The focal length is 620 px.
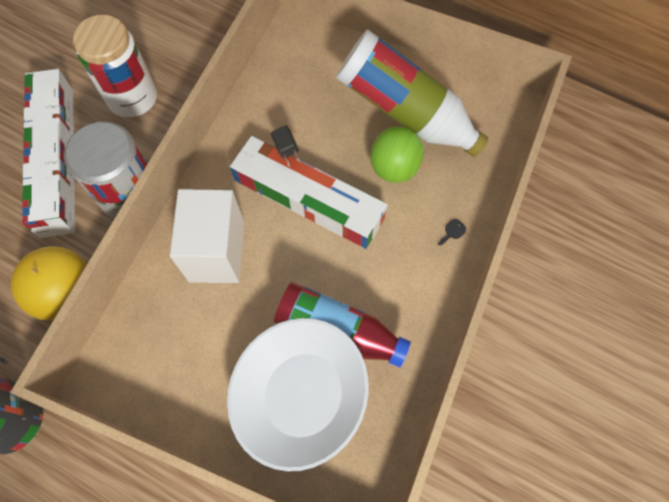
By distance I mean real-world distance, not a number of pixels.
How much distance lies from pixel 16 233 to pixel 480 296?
0.55 meters

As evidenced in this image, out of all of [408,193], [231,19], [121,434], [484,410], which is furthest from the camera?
[231,19]

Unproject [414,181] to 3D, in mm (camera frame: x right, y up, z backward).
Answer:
(100, 86, -771)

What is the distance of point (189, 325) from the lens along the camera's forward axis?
710 mm

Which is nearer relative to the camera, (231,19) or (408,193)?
(408,193)

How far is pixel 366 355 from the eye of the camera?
2.071 ft

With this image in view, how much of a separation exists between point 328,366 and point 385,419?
103 millimetres

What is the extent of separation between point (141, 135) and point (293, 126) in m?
0.19

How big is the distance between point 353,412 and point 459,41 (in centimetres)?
48.9

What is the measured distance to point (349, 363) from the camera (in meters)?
0.60

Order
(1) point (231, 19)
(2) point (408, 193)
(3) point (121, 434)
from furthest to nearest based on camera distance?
(1) point (231, 19)
(2) point (408, 193)
(3) point (121, 434)

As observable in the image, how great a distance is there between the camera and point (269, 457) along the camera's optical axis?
588 mm

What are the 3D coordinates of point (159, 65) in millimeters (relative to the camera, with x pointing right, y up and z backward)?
(-234, 249, -842)

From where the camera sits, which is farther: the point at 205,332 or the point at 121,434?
the point at 205,332

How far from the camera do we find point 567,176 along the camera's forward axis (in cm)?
77.4

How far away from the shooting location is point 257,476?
650mm

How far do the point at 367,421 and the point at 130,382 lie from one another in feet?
0.86

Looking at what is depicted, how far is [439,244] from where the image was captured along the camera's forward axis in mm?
738

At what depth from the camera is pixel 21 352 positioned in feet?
2.31

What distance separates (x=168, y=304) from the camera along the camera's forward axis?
71.9cm

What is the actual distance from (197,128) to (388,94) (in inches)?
9.42

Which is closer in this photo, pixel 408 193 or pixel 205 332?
pixel 205 332

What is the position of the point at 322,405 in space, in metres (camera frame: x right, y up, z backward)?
(-0.012, -0.150, -0.606)
